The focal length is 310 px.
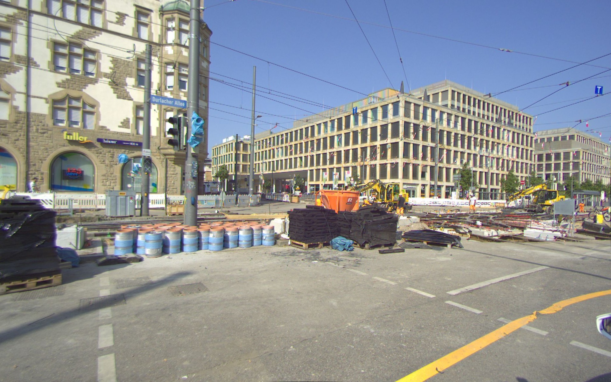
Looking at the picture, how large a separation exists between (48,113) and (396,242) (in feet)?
81.3

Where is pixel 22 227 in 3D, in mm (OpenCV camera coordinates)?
(-3954, 460, 4345)

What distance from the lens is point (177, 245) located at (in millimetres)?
7358

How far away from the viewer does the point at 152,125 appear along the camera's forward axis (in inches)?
987

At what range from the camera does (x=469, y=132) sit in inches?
2840

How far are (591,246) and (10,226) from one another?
503 inches

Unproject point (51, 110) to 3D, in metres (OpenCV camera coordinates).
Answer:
(-17.74, -5.53, 21.71)

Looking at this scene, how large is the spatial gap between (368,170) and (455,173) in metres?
17.7

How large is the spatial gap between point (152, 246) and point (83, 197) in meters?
17.9

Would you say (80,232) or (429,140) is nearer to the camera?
(80,232)

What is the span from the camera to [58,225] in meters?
6.43

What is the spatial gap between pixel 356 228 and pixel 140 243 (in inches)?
203

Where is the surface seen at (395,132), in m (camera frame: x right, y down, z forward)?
(16.60, -11.05, 59.41)

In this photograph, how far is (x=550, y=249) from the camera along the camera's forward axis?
8208 millimetres

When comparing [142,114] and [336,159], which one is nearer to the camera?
[142,114]

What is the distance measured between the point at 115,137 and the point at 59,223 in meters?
19.7

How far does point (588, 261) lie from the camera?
6790 millimetres

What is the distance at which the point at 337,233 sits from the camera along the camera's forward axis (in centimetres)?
839

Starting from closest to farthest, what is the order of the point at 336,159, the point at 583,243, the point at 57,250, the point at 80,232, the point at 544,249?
the point at 57,250 → the point at 80,232 → the point at 544,249 → the point at 583,243 → the point at 336,159

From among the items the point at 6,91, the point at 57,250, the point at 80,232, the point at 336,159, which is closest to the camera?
the point at 57,250

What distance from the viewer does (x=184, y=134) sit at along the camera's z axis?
8.10 meters

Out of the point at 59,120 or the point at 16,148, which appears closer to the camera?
the point at 16,148

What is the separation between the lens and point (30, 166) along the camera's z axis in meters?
21.0
